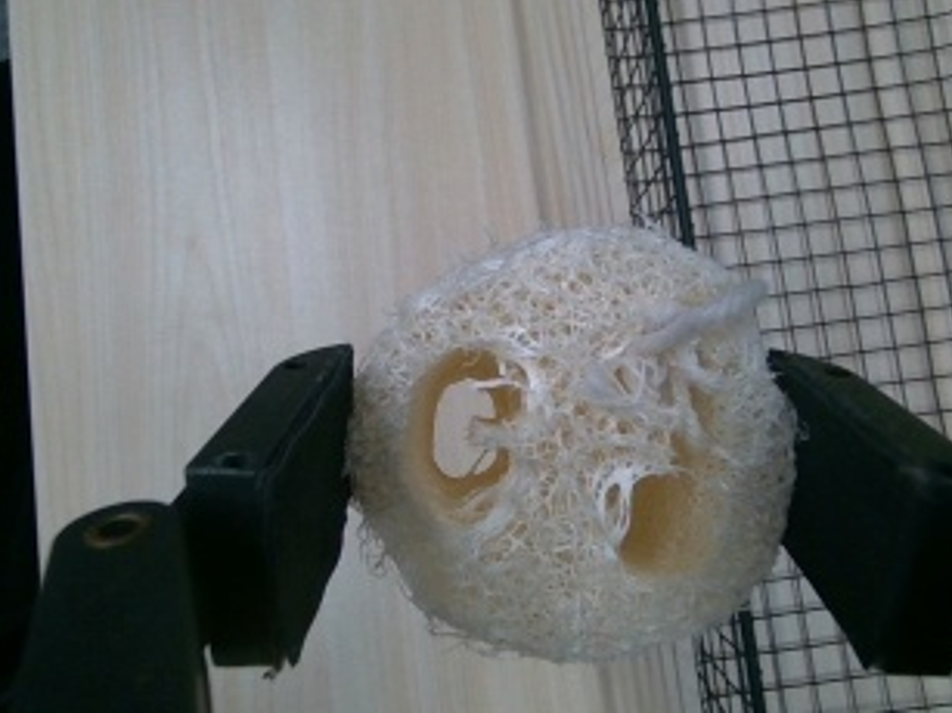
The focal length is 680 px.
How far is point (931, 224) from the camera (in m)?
0.26
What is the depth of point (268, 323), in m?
0.27
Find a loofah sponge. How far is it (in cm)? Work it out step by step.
Location: (578, 534)
Edge pixels: (351, 444), (792, 444)
Size in pixels = 792 - 351 = 441 px
Real size ≈ 5.8 cm
Depth = focal length × real size / size in pixels = 680 × 5.8 / 441 = 8.9 cm
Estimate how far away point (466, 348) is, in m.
0.09
